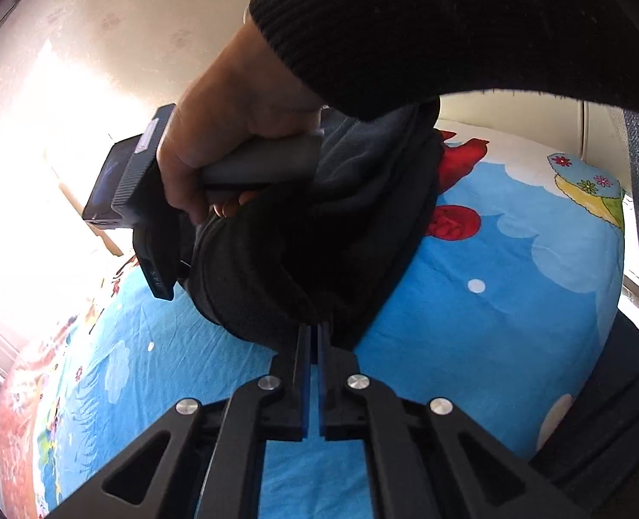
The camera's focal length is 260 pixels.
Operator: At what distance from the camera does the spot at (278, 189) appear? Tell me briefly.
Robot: Approximately 13.5 centimeters.
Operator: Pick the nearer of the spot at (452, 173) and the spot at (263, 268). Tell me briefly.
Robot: The spot at (263, 268), by the look of it.
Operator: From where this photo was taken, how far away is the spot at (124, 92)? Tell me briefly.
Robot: I'd say 56.8 centimeters.
